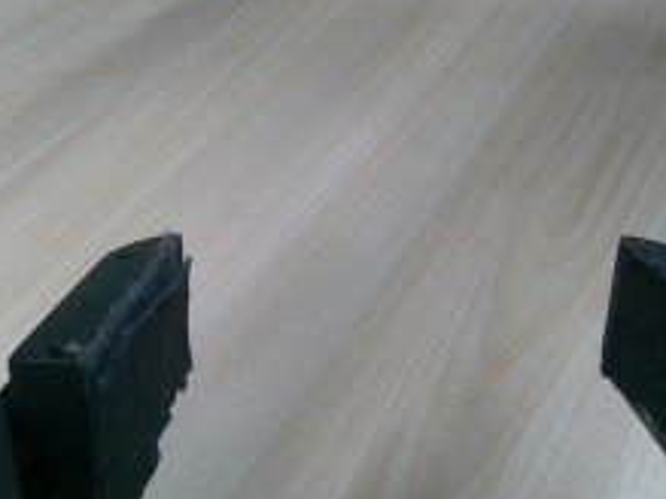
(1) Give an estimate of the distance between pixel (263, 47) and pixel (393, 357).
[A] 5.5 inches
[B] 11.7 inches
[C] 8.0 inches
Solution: A
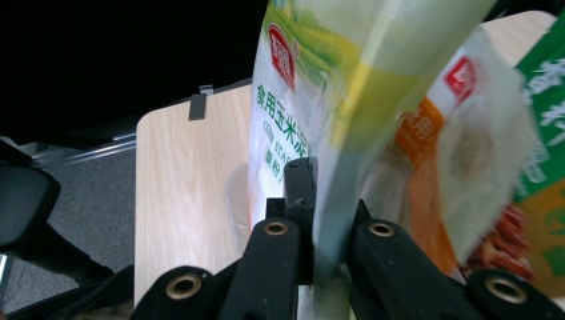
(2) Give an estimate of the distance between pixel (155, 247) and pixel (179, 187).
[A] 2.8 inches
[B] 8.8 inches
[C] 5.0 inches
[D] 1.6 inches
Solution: A
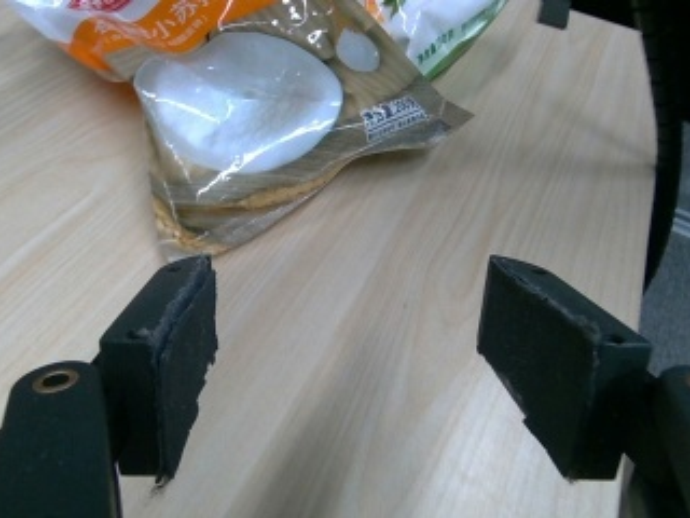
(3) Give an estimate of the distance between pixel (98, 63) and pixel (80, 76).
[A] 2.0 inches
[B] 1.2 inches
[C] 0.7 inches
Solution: A
